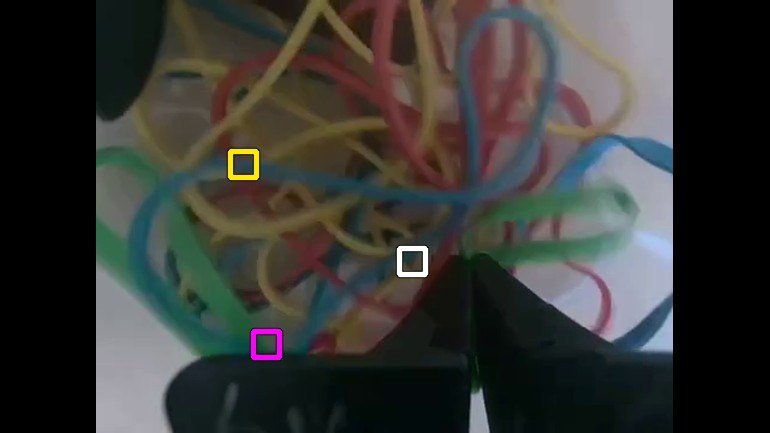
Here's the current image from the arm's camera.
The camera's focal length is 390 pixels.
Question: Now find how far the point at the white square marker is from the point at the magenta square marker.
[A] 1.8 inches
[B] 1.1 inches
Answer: [A] 1.8 inches

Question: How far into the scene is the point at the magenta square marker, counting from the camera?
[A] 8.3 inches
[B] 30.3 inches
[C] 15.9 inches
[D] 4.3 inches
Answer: [D] 4.3 inches

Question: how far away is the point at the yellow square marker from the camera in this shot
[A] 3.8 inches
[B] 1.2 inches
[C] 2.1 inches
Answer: [A] 3.8 inches

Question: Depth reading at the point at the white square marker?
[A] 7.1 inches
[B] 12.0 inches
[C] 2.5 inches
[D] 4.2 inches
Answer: [D] 4.2 inches

